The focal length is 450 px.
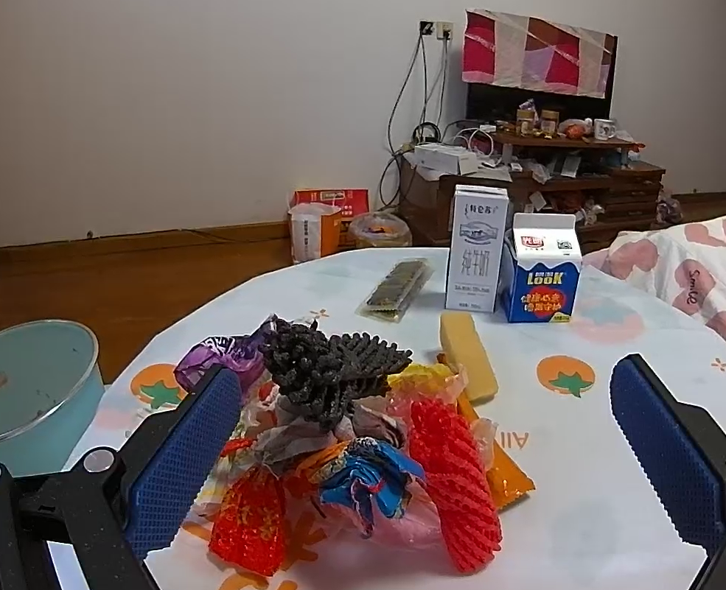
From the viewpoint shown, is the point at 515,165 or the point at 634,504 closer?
the point at 634,504

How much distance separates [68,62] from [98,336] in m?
1.286

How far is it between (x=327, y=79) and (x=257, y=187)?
62.7 centimetres

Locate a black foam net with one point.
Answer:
(332, 364)

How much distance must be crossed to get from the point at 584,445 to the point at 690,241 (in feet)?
2.548

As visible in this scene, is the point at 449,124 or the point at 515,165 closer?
the point at 515,165

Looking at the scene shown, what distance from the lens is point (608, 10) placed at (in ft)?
6.756

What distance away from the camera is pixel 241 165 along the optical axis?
2.088m

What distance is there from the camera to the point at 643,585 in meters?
0.191

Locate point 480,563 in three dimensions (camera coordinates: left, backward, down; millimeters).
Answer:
(-62, -228, 160)

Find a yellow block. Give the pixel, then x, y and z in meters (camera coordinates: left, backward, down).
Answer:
(468,357), at (-0.088, -0.376, 0.054)

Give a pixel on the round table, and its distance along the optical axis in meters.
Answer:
[575, 563], 0.218 meters

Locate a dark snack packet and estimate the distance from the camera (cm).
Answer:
(398,295), 49.7 cm

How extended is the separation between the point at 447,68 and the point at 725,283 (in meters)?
1.813

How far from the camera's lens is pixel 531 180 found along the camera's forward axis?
195.1 centimetres

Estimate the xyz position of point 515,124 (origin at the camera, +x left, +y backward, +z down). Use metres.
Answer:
(-0.737, -2.016, -0.824)

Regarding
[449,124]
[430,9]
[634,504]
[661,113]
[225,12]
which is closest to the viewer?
[634,504]

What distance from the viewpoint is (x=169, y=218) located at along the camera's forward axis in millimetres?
2131

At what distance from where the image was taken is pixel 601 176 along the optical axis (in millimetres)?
2109

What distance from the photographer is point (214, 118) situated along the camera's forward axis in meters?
1.944

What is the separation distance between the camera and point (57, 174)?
1853 mm

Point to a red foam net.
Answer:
(453, 482)
